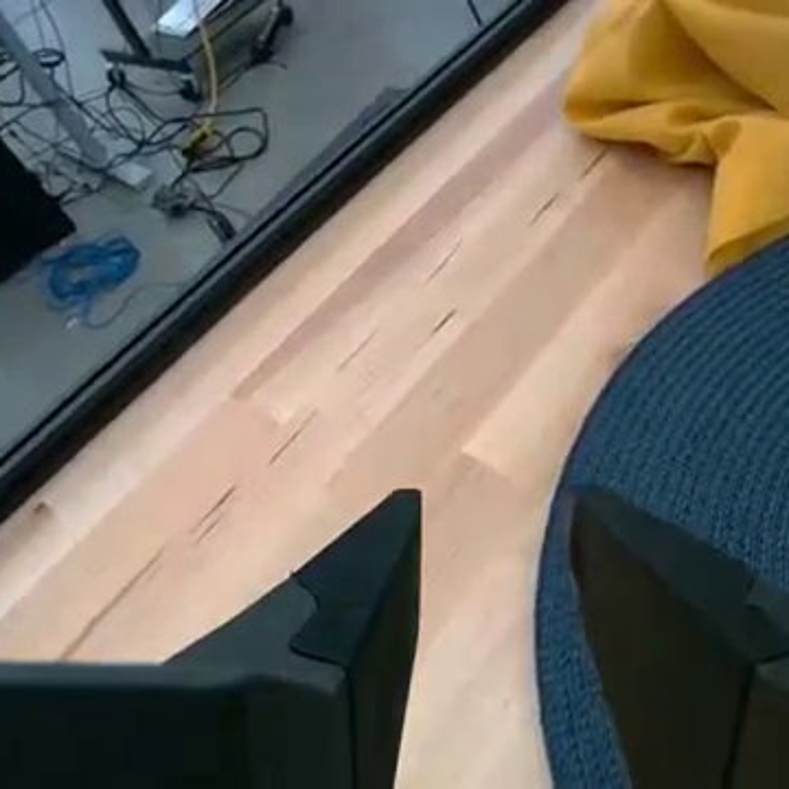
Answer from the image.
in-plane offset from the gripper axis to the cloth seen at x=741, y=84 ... Right: 12.9cm; up: 8.2cm.
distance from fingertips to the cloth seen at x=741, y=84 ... 29.6cm.
